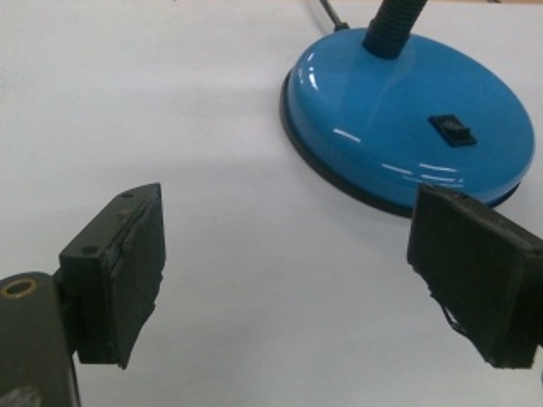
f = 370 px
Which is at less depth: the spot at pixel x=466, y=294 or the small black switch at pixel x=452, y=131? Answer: The spot at pixel x=466, y=294 sits closer.
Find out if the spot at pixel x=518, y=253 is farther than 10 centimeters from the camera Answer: No.
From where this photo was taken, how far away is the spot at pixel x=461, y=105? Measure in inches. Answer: 8.1 inches, roughly.
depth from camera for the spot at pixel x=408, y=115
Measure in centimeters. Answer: That's 19.4 centimeters.
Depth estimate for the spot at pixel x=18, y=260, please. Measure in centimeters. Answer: Looks like 13.6 centimeters.
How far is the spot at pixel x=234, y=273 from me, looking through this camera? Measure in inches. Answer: 5.9 inches, roughly.
